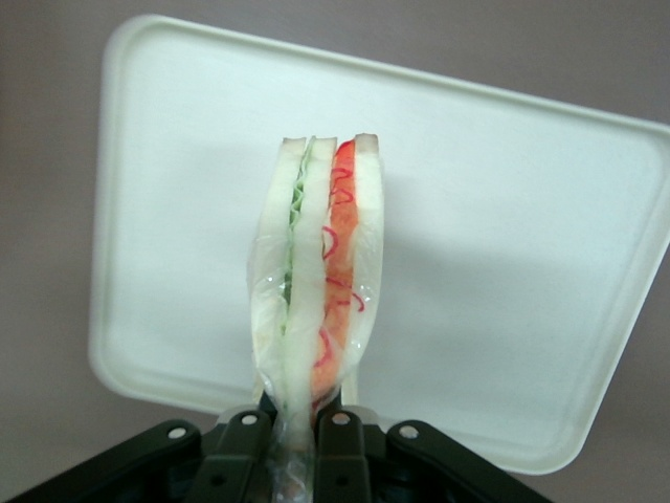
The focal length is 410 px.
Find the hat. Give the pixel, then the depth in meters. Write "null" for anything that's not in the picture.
null
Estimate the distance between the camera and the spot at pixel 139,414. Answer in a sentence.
The depth of the spot at pixel 139,414 is 0.328 meters.
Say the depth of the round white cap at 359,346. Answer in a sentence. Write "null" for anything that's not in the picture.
null
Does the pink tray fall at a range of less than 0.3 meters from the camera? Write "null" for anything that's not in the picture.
null
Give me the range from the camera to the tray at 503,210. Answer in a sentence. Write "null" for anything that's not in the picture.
Looking through the camera, the tray at 503,210 is about 0.278 meters away.
